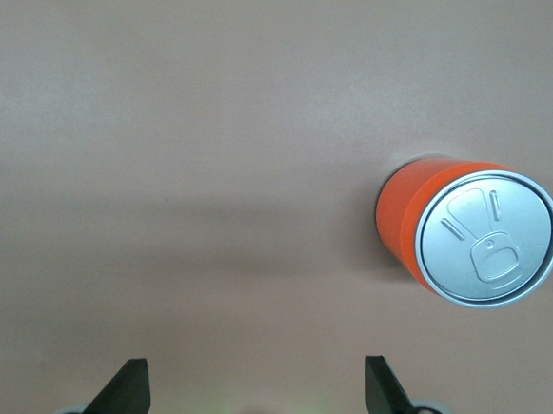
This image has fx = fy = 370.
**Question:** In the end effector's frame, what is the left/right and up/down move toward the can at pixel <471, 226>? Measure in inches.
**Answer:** right by 9.0 inches, up by 1.2 inches

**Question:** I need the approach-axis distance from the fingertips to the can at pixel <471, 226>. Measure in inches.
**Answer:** 10.2 inches

